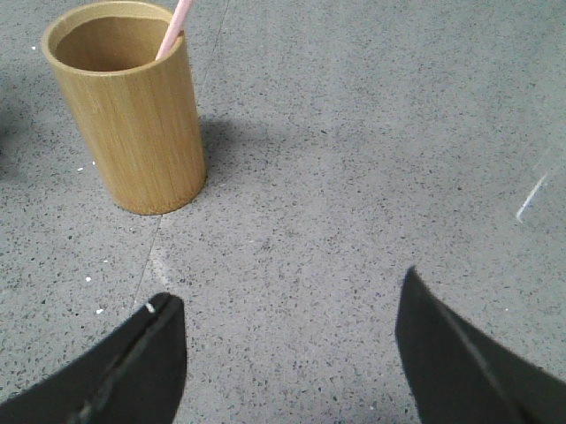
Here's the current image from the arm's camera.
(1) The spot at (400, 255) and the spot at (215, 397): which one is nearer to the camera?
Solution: the spot at (215, 397)
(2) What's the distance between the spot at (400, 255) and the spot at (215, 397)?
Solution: 6.3 inches
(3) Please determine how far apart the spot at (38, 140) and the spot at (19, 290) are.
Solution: 5.9 inches
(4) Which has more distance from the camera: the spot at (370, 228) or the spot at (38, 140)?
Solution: the spot at (38, 140)
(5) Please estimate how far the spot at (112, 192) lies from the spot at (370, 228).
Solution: 7.8 inches
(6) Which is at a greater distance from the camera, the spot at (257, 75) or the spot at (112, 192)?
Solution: the spot at (257, 75)
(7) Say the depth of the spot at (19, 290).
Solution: 11.8 inches
